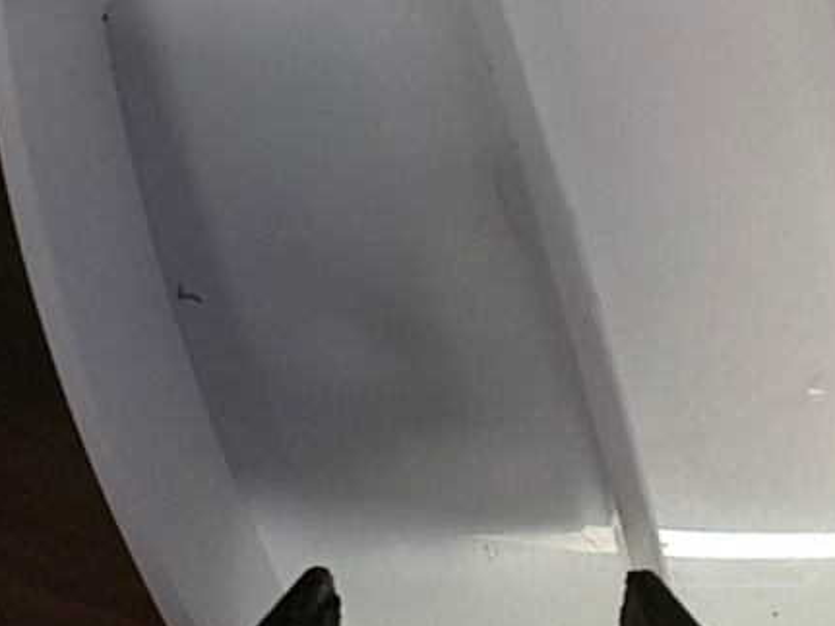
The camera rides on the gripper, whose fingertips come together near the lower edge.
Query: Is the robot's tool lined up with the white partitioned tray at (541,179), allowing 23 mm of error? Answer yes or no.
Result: no
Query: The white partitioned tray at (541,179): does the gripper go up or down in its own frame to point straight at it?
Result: up
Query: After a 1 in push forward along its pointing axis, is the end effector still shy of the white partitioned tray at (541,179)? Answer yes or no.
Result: yes
